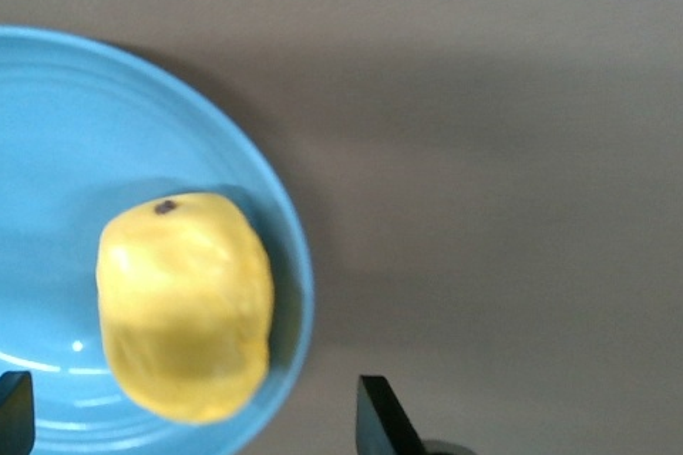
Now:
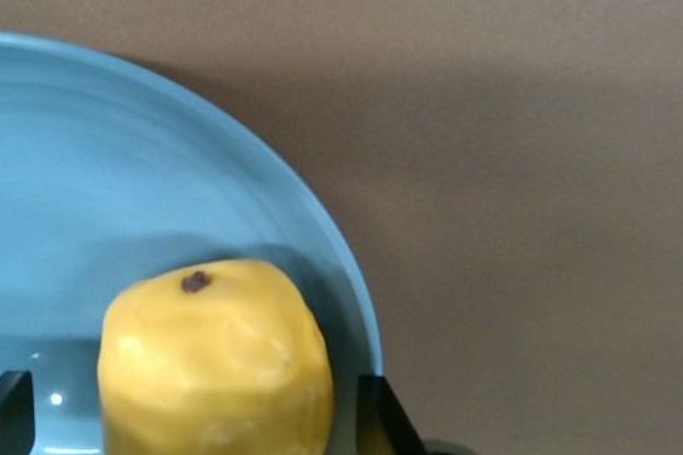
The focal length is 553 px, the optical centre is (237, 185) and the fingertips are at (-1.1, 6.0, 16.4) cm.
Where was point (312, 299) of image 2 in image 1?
[259, 225]
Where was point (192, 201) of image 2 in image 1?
[168, 152]
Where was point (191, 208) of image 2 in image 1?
[168, 157]
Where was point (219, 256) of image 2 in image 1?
[186, 191]
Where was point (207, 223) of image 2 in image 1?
[180, 169]
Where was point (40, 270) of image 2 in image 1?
[54, 208]
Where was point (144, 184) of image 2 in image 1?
[131, 139]
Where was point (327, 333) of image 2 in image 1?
[271, 252]
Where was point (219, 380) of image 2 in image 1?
[180, 274]
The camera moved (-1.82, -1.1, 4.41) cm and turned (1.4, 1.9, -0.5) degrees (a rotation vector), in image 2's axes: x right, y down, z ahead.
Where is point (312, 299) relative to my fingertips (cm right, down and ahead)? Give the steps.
In image 1: (259, 225)
Lens distortion: small
Without the rotation = (259, 225) rotated by (-1.4, -1.9, 0.5) degrees = (240, 239)
Disparity in x = 240 - 312 = -72 px
Pixels from centre = 240 - 237 = 3 px
Depth = (focal length * move right - pixels from centre * move ahead) / disparity = (553 * (-1.82) - 3 * 4.41) / (-72) = (-1006.46 - 13.23) / (-72) = -1019.69 / (-72) = 14.2 cm
Right of the camera = (x - centre x) * depth / focal length = (312 - 237) * 14.2 / 553 = 1.9 cm
Down from the camera = (y - centre y) * depth / focal length = (299 - 185) * 14.2 / 553 = 2.9 cm
From the fingertips = (right, down, depth) - fingertips = (1.9, 2.9, 14.2) - (-1.1, 6.0, 16.4) = (3.0, -3.1, -2.2) cm
Would closing now pinch that exact spot? no
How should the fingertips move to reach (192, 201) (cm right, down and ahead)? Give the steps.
In image 1: (168, 152)
Lens distortion: small
Without the rotation = (168, 152) rotated by (-1.4, -1.9, 0.5) degrees = (150, 165)
Disparity in x = 150 - 192 = -42 px
Pixels from centre = 150 - 237 = -87 px
Depth = (focal length * move right - pixels from centre * move ahead) / disparity = (553 * (-1.82) - (-87) * 4.41) / (-42) = (-1006.46 - (-383.67)) / (-42) = -622.79 / (-42) = 14.8 cm
Right of the camera = (x - centre x) * depth / focal length = (192 - 237) * 14.8 / 553 = -1.2 cm
Down from the camera = (y - centre y) * depth / focal length = (201 - 185) * 14.8 / 553 = 0.4 cm
From the fingertips = (right, down, depth) - fingertips = (-1.2, 0.4, 14.8) - (-1.1, 6.0, 16.4) = (-0.1, -5.6, -1.6) cm
Would closing now pinch that exact spot? no
